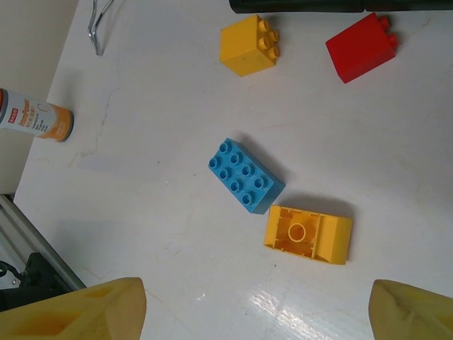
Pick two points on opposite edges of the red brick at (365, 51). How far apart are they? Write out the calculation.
Physical size ≈ 3.5 cm
Edge pixels: (351, 25), (374, 68)
Size in pixels = sqrt((374 - 351)^2 + (68 - 25)^2) = 49 px
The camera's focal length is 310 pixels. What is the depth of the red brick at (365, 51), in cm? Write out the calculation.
Distance = focal length * physical size / size in pixels = 310 * 3.5 / 49 = 22.1 cm
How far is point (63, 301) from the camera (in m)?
0.075
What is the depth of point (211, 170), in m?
0.272
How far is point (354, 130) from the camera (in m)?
0.227
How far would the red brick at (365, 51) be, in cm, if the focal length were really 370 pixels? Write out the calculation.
Distance = focal length * physical size / size in pixels = 370 * 3.5 / 49 = 26.4 cm
